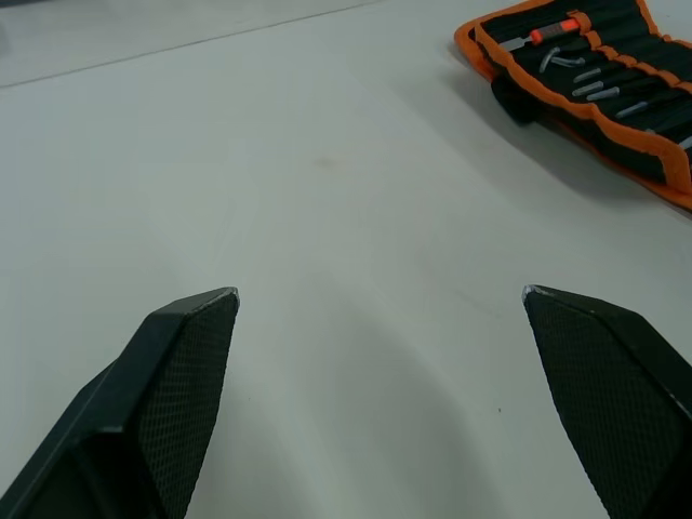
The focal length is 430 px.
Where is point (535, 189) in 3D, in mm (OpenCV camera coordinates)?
(97, -35, 215)

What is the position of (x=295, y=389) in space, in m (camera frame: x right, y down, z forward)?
(-0.017, 0.044, 0.143)

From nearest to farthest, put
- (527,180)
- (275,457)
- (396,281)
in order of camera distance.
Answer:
(275,457) → (396,281) → (527,180)

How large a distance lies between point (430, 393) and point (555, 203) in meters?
0.12

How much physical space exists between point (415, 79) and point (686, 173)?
6.31 inches

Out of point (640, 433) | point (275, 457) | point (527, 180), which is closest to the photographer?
point (640, 433)

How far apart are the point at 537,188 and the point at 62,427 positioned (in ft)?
0.71

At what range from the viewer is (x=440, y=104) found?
26.0cm

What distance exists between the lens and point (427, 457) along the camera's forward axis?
129mm

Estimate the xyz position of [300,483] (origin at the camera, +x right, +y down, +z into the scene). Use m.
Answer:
(-0.013, 0.067, 0.124)

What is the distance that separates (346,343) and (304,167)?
10.4 cm

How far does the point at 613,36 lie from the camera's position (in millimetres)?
300

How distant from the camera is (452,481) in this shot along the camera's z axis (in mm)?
124

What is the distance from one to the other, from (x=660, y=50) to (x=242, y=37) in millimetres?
300

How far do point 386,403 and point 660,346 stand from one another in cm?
9.1

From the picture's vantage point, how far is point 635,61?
27.9 cm

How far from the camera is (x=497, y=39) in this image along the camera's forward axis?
28.0 centimetres

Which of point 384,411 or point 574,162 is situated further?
point 574,162

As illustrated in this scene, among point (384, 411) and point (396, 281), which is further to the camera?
point (396, 281)

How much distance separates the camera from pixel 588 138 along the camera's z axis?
22.7 cm

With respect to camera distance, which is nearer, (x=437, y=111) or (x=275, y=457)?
(x=275, y=457)

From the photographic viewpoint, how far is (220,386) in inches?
3.55

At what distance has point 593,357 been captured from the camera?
74mm
